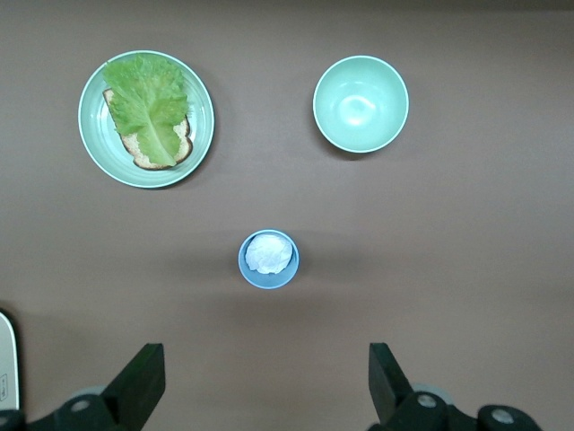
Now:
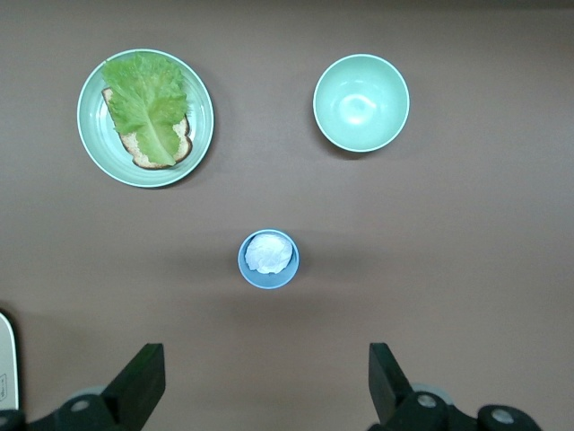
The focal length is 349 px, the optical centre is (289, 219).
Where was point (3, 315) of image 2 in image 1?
[3, 315]
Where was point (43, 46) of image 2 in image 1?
[45, 47]
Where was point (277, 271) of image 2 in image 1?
[277, 271]
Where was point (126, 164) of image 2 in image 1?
[127, 165]
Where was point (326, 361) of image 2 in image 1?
[326, 361]
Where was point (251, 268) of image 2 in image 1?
[251, 268]
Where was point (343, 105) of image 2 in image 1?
[343, 106]
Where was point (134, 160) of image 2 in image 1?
[134, 160]
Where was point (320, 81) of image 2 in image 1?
[320, 82]
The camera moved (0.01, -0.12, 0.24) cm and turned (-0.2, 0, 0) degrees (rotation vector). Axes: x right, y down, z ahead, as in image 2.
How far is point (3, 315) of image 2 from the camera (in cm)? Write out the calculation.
Match in image 1: (3, 315)
Lens distortion: small
Without the rotation = (3, 315) rotated by (0.2, 0, 0) degrees = (3, 314)
Disparity in y = 314 − 315 = -1 px, too small to triangulate
Depth by eye ≈ 54.1 cm
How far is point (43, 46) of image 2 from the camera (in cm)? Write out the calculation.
Match in image 1: (45, 47)
Lens distortion: small
Without the rotation = (45, 47) rotated by (0.2, 0, 0) degrees = (45, 45)
Disparity in x = 45 − 43 = 2 px, too small to triangulate
Depth by eye ≈ 51.9 cm
